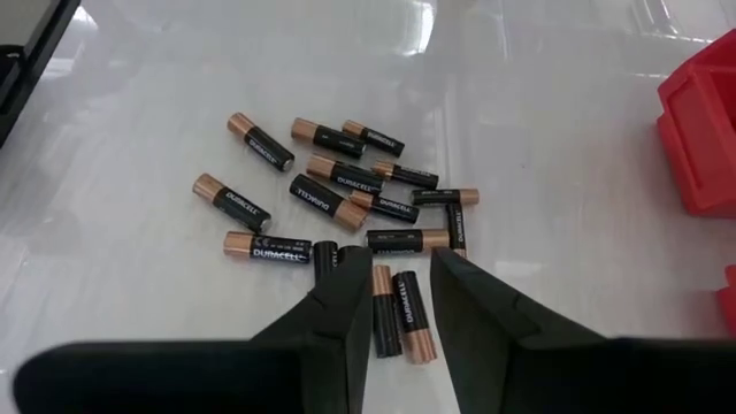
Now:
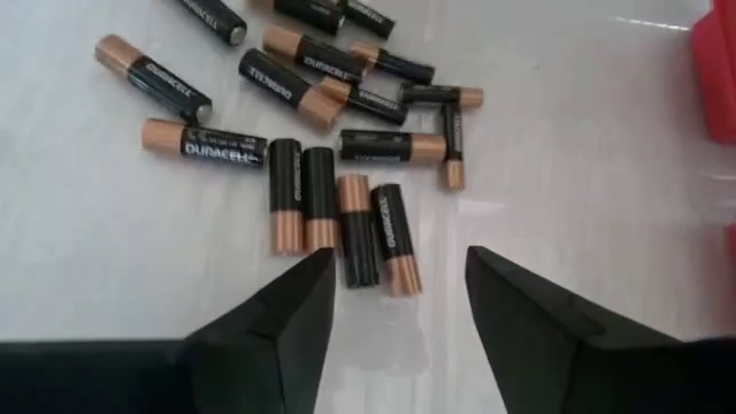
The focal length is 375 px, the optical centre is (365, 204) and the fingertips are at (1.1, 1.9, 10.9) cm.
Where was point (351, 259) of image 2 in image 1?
[379, 334]
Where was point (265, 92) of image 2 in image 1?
[309, 205]
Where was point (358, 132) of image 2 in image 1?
[379, 232]
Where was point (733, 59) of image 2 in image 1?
[687, 151]
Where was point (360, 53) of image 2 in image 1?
[379, 170]
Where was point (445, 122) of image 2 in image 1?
[449, 218]
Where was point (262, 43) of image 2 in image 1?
[306, 169]
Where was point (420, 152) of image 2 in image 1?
[429, 244]
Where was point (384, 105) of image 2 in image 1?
[399, 208]
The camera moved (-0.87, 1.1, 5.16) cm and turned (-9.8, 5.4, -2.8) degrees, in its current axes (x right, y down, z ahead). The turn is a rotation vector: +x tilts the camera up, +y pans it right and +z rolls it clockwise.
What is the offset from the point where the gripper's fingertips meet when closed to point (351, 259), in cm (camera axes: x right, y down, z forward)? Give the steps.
Same point in image 1: (379, 334)
Lens distortion: small
Without the rotation = (379, 334) rotated by (9.8, -5.4, 2.8) degrees = (339, 265)
Disparity in x = 339 - 351 = -12 px
Pixels from centre = 339 - 365 = -26 px
Depth = (focal length * move right - pixels from centre * move ahead) / disparity = (375 * (-0.87) - (-26) * 5.16) / (-12) = (-326.25 - (-134.16)) / (-12) = -192.09 / (-12) = 16.0 cm
Right of the camera = (x - centre x) * depth / focal length = (351 - 365) * 16.0 / 375 = -0.6 cm
Down from the camera = (y - centre y) * depth / focal length = (259 - 204) * 16.0 / 375 = 2.3 cm
Offset = (right, down, depth) - fingertips = (-0.6, 2.3, 16.0) - (1.1, 1.9, 10.9) = (-1.7, 0.4, 5.1) cm
Would closing now pinch that exact spot? no
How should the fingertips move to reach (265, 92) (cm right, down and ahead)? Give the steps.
Same point in image 1: (309, 205)
Lens distortion: small
Without the rotation = (309, 205) rotated by (9.8, -5.4, 2.8) degrees = (273, 136)
Disparity in y = 136 - 92 = 44 px
Pixels from centre = 136 - 204 = -68 px
Depth = (focal length * move down - pixels from centre * move ahead) / disparity = (375 * 1.1 - (-68) * 5.16) / 44 = (412.5 - (-350.88)) / 44 = 763.38 / 44 = 17.3 cm
Right of the camera = (x - centre x) * depth / focal length = (265 - 365) * 17.3 / 375 = -4.6 cm
Down from the camera = (y - centre y) * depth / focal length = (92 - 204) * 17.3 / 375 = -5.2 cm
Offset = (right, down, depth) - fingertips = (-4.6, -5.2, 17.3) - (1.1, 1.9, 10.9) = (-5.7, -7.1, 6.4) cm
Would closing now pinch that exact spot? no
